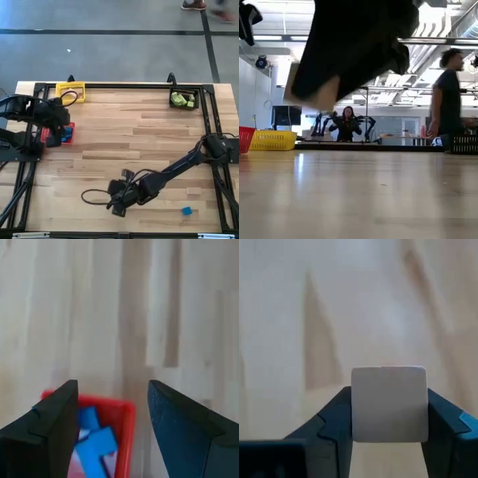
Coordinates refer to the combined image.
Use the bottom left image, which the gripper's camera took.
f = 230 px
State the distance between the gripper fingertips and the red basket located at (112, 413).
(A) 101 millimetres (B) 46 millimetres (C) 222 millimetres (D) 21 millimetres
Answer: (C)
